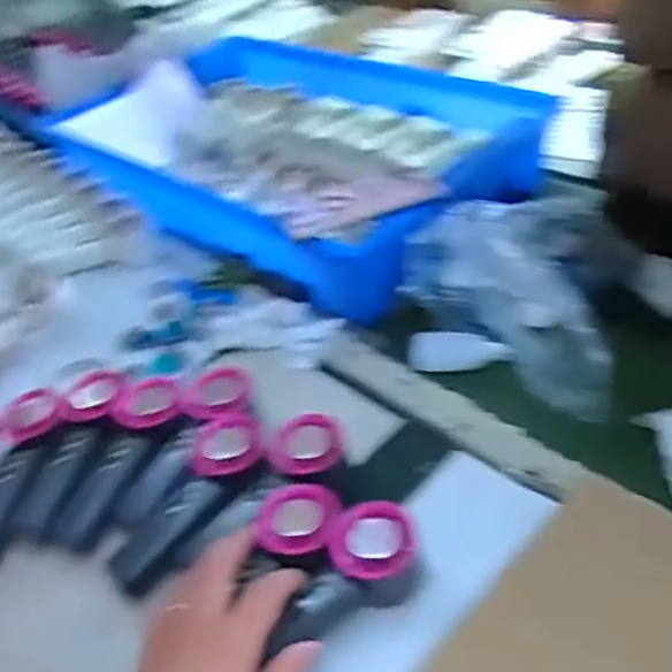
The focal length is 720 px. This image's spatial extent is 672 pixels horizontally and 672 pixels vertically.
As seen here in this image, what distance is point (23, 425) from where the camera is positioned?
2.092 feet

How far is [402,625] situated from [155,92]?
3.035 ft

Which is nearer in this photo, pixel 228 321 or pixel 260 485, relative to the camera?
pixel 260 485

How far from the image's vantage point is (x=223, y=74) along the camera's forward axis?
1168mm

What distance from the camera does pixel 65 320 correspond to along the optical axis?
2.567ft

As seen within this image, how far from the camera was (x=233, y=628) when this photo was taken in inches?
16.79

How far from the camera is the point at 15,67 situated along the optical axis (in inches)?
54.45

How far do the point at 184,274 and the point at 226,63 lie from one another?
489mm

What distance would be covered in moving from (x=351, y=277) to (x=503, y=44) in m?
0.717

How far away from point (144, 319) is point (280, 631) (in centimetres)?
45.3

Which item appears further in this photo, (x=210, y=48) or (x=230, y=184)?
(x=210, y=48)

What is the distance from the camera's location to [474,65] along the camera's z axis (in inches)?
46.77

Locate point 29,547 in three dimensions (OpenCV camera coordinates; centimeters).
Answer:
(-25.0, 17.2, 58.4)

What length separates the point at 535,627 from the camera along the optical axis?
0.534m

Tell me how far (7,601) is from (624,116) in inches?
30.81

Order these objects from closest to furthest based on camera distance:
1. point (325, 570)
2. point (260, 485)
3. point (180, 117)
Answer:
point (325, 570) → point (260, 485) → point (180, 117)

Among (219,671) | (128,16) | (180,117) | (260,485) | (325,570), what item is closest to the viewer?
(219,671)

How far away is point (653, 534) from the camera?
529mm

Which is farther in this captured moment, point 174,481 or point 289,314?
point 289,314

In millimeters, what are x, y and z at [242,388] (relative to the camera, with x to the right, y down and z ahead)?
(-82, 46, 625)

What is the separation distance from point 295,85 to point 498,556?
859mm

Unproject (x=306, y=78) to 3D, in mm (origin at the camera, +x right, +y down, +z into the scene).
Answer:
(-47, -415, 1155)

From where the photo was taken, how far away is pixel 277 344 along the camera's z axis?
0.739 m
